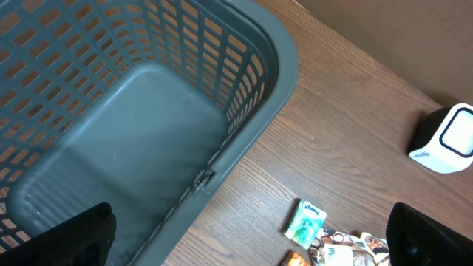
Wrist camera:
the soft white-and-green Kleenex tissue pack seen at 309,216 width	5.5 cm
